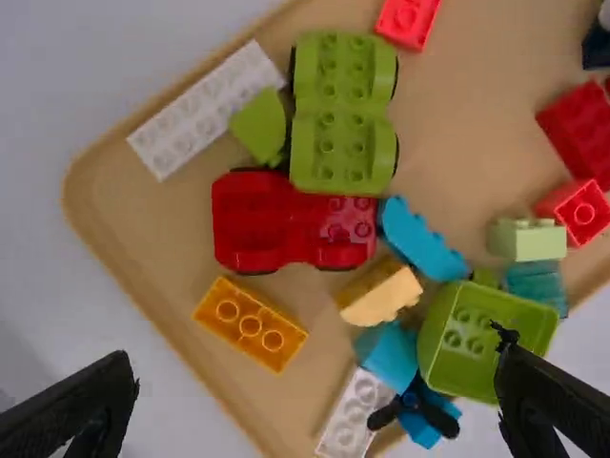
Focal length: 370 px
**Question:** How far do you reckon the pale yellow brick at (x=378, y=292) is from the orange-yellow brick at (x=250, y=323)? [millimeters] Just the number.
**Answer:** 79

**Question:** I'd like the distance from the camera to the orange-yellow brick at (x=250, y=323). [millimeters] Just the number.
**Answer:** 223

**Question:** Please compute the straight-line distance between the red car at (x=252, y=220) and the green car at (x=343, y=110). [millimeters] Just the number.
**Answer:** 79

**Question:** Of the pale yellow brick at (x=378, y=292) and pixel (x=524, y=378), is the latter farther from the camera? Answer yes or no.
**Answer:** No

**Question:** Relative to the camera, is pixel (x=351, y=385) farther off than the green car at (x=343, y=110)? Answer yes or no.
**Answer:** Yes

